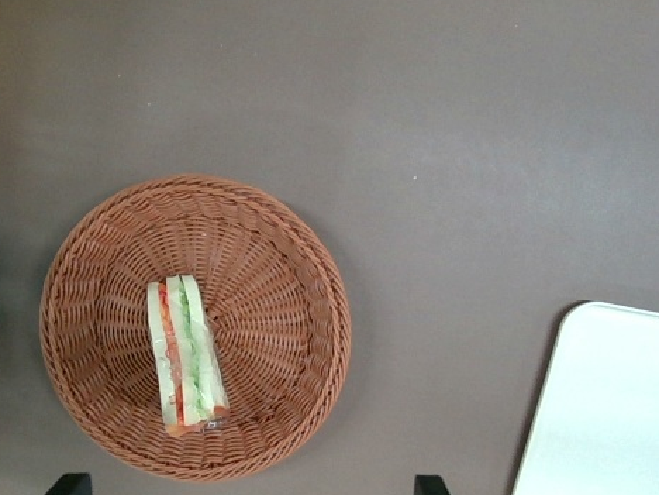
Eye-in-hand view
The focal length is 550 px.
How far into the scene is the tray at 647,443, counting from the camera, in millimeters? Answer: 570 millimeters.
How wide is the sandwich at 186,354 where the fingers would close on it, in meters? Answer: 0.051 meters.
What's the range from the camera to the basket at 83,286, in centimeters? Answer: 53.0 centimeters.
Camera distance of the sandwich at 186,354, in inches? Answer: 18.8 inches.
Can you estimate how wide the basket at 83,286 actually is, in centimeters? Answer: 29.1 centimeters.
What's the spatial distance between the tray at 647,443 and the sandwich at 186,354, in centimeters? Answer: 48.4 centimeters.
